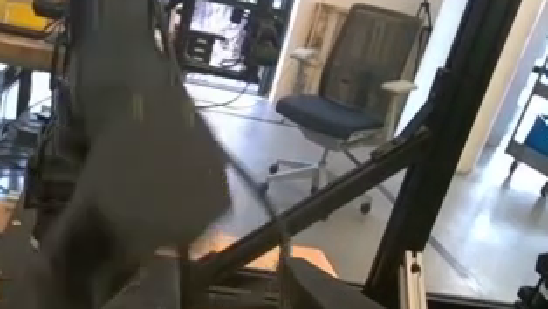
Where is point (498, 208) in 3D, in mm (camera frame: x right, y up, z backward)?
(1504, -377, -4121)

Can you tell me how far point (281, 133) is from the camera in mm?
4236

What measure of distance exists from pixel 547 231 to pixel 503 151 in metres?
0.894

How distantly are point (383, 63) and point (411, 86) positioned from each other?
0.940ft

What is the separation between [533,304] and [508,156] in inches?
168.43

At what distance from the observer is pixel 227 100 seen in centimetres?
428.8

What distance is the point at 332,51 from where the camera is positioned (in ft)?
11.581

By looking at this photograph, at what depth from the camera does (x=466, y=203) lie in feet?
13.388

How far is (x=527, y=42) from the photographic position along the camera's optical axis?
432.4 centimetres

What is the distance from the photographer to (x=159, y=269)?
9.4 centimetres

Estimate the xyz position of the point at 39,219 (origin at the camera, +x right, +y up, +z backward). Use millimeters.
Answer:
(-237, -65, -540)

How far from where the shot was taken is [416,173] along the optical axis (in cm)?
60.2

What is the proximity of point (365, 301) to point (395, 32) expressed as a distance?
3498mm

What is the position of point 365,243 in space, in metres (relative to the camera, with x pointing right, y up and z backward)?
(0.463, -0.468, -3.042)

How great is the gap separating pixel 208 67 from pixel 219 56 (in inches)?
4.57

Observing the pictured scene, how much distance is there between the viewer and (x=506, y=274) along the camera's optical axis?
121.52 inches

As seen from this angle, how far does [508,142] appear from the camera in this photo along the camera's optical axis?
4603mm

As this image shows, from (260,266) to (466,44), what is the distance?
1.110ft
